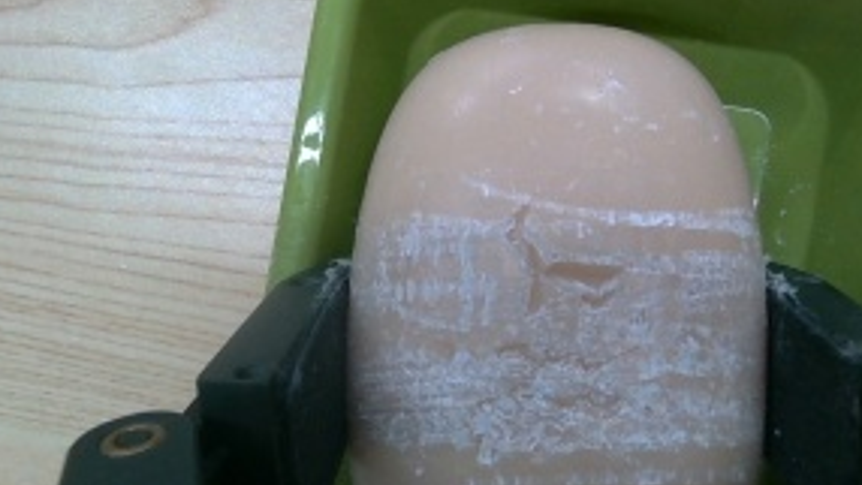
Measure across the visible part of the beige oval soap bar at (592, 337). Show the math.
Real size: about 5.0 cm
Edge pixels: (351, 337), (764, 337)
Apparent size = 764 - 351 = 413 px
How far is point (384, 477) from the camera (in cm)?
7.6
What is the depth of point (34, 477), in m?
0.135
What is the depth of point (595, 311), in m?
0.073
